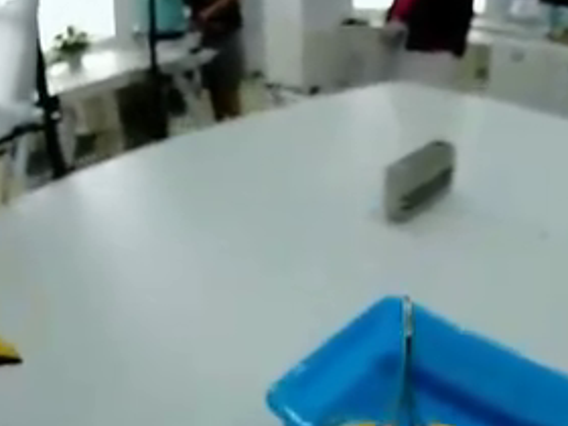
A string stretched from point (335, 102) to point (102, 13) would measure 149in.
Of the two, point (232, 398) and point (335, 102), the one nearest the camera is point (232, 398).
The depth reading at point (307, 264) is 17in.
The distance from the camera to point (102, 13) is 146in.
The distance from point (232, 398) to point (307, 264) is 7in.
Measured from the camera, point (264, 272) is 17in away.
